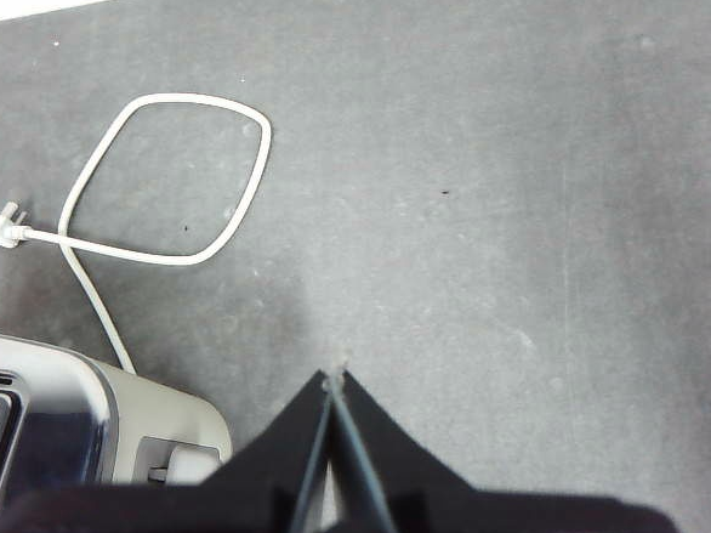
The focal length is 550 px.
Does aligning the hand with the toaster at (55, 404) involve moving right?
No
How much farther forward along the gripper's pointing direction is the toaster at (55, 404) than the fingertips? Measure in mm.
93 mm
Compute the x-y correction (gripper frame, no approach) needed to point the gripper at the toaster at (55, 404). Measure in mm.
128 mm left, 70 mm down
